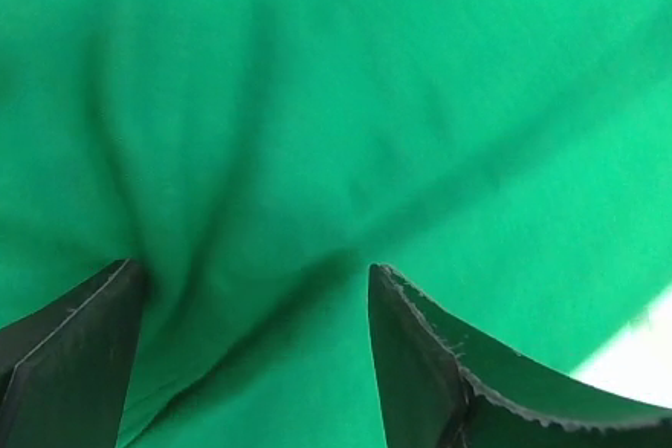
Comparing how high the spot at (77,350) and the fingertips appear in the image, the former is lower.
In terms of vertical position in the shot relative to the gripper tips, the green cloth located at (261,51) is further up.
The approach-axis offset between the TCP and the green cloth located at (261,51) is 4 centimetres.
